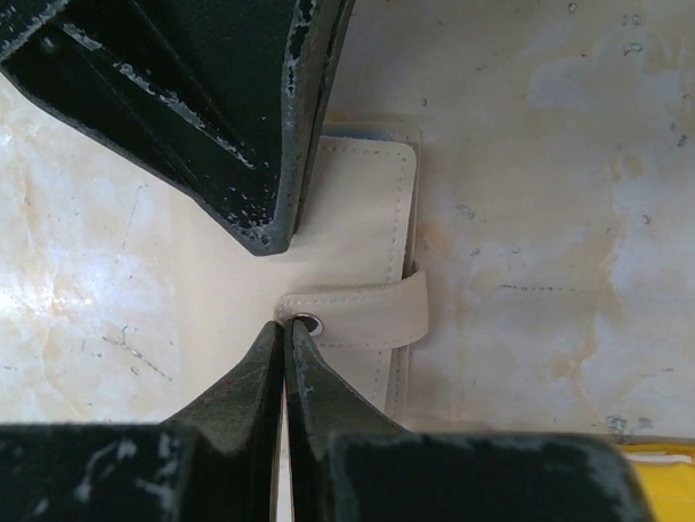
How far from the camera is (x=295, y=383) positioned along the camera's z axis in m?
0.096

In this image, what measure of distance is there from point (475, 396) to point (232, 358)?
0.274 feet

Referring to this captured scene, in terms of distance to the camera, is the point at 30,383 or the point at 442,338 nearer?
the point at 442,338

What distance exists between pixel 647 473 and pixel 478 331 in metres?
0.067

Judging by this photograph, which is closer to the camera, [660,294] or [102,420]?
[660,294]

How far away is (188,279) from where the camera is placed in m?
0.162

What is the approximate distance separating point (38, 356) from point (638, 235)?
222 mm

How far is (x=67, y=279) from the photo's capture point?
18.1cm

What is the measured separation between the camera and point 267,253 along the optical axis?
13.6 cm

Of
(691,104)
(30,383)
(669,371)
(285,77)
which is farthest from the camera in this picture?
(30,383)

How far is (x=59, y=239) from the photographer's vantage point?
176 mm

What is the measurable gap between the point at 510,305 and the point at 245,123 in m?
0.103

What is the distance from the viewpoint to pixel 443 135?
14.9cm

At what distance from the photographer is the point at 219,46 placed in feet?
0.287

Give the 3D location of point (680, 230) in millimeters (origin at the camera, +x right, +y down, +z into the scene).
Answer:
(94, -9, 149)

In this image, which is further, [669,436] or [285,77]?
[669,436]

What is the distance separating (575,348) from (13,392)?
0.731 ft

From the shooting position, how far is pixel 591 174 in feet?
0.482

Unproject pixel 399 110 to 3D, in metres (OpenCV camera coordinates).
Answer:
(0.015, -0.045, 0.148)

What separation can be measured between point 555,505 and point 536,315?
0.449ft

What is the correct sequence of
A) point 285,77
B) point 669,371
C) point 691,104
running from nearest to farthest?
point 285,77, point 691,104, point 669,371

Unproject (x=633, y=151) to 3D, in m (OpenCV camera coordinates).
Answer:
(0.079, -0.030, 0.144)

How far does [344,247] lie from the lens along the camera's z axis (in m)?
0.148
